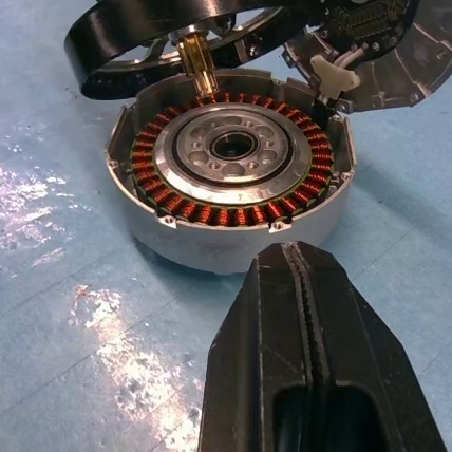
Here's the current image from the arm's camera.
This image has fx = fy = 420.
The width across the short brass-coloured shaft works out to 11 mm.
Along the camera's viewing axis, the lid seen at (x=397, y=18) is 140 mm out.
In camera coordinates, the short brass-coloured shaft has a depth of 153 mm.
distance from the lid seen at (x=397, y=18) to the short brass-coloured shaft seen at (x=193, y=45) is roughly 71 mm
